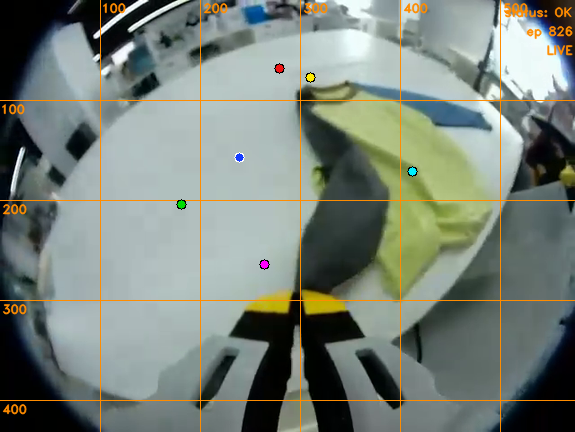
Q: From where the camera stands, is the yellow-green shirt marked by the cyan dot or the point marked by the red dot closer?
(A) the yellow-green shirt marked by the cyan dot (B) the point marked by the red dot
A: (A)
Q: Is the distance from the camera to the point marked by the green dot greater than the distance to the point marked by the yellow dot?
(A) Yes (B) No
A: (B)
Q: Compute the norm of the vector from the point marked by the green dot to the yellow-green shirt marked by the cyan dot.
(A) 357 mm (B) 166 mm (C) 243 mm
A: (A)
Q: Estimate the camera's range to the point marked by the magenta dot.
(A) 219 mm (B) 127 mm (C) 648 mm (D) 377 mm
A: (A)
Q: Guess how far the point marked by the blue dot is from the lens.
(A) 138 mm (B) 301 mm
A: (B)
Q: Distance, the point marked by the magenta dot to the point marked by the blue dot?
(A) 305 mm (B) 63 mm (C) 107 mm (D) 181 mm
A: (D)
